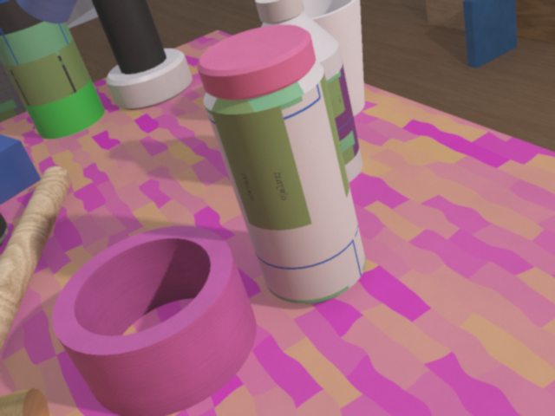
Could you work out the distance between the point at (263, 159) and the jar at (284, 160)? Measure in centimeters.
=> 1.0 centimeters
Straight-line distance, the point at (343, 141) to the point at (205, 309)? Measure in centimeters.
=> 18.4 centimeters
depth of the point at (205, 309)
Measure in centimeters.
=> 29.9 centimeters
Say how much deeper the point at (351, 173) sits than the jar at (284, 160). Measure in centimeters.
=> 15.4 centimeters
How far would I have to move to get from the point at (355, 232) to the point at (543, 203) in a straight line? Measure in centimeters.
=> 12.5 centimeters
i need the depth for the point at (543, 203)
Measure in centimeters.
=> 37.7 centimeters
So how far is the point at (351, 173) from the point at (2, 157)? Measure in centimeters.
=> 32.0 centimeters
Can you tell me which is farther away, the point at (355, 232) or the point at (263, 159)?
=> The point at (355, 232)
